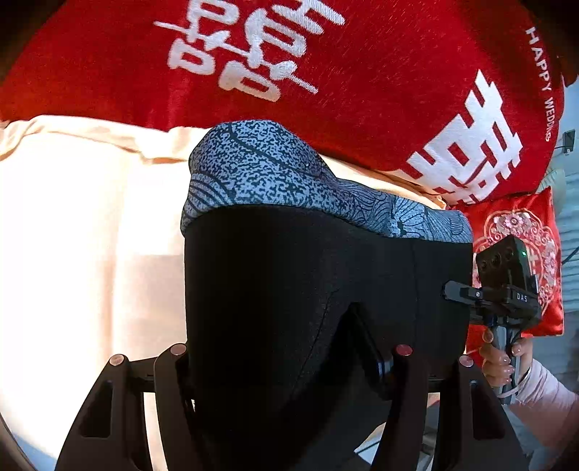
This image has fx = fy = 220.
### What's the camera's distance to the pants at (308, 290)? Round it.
8 cm

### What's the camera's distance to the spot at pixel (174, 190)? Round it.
22 cm

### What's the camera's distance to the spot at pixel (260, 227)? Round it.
7 cm

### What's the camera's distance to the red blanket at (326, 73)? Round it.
17 cm

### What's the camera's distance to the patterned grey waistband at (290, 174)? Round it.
8 cm

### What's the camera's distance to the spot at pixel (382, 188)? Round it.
34 cm

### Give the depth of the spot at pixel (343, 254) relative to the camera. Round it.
10 cm

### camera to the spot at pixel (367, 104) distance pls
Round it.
20 cm

